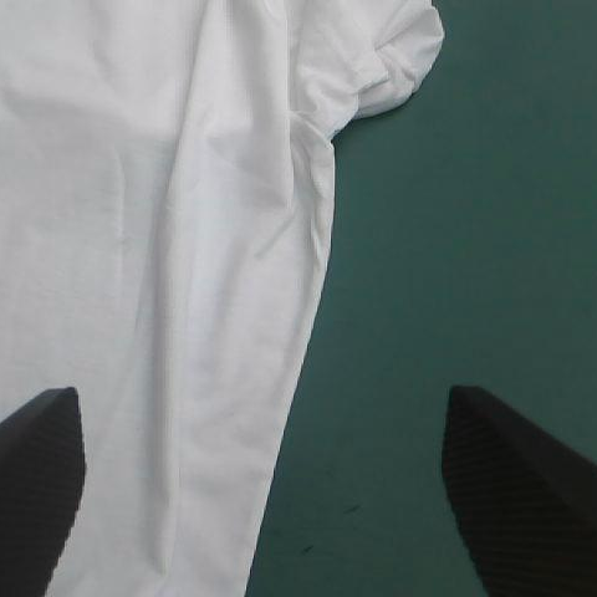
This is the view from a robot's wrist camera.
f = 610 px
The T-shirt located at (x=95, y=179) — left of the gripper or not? Yes
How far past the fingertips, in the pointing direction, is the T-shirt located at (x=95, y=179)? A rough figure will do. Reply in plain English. The approach-axis offset between the TCP and the T-shirt located at (x=95, y=179) is 283 mm.
